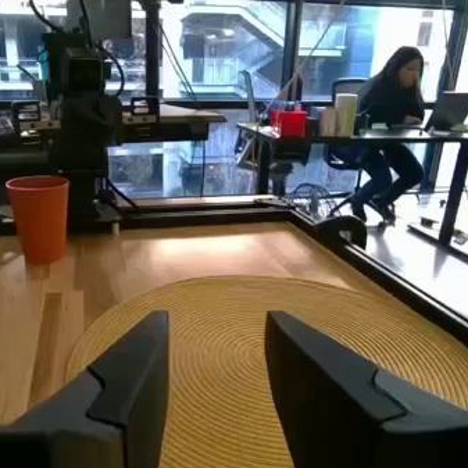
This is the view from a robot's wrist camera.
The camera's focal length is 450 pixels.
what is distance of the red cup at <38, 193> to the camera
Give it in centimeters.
56.9 centimeters
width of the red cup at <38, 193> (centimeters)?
6.5 centimeters
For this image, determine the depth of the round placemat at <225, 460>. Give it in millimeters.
295 millimeters
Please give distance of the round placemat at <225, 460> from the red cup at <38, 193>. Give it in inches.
15.9 inches
